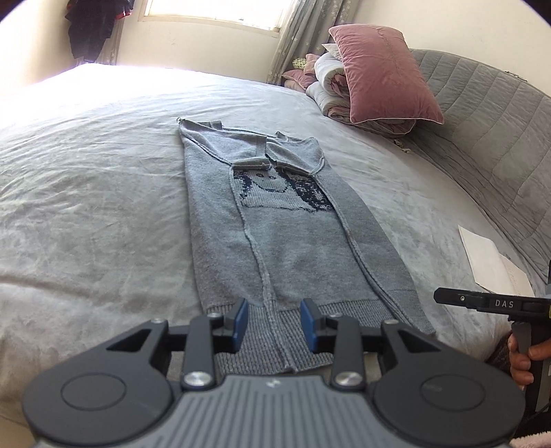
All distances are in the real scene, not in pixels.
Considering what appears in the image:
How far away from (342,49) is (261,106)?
552mm

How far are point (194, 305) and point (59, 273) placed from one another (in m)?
0.14

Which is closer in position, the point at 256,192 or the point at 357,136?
the point at 256,192

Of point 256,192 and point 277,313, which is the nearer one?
point 277,313

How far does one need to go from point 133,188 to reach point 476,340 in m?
0.53

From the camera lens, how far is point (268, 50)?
2000 mm

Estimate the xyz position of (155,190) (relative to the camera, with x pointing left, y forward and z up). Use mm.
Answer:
(156, 311, 69)

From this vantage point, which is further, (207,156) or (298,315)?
(207,156)

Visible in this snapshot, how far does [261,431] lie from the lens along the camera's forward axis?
0.04m

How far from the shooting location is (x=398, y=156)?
0.85 m

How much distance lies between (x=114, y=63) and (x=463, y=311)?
293.5cm

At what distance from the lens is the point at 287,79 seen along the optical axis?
206.2 centimetres

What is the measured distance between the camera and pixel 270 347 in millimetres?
191

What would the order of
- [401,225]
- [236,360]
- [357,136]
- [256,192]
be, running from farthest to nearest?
[357,136] → [401,225] → [256,192] → [236,360]

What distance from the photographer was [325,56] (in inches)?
47.86

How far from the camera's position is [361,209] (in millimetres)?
406

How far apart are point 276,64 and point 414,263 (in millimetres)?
2361

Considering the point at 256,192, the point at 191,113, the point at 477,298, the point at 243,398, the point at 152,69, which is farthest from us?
the point at 152,69

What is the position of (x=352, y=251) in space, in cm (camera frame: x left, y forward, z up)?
(-10.7, 33.5, -1.2)

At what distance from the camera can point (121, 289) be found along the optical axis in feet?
0.64

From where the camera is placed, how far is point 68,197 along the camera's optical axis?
0.822 feet

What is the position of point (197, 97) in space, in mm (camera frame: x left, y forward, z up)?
(265, 762, 506)

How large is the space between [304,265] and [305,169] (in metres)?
0.26
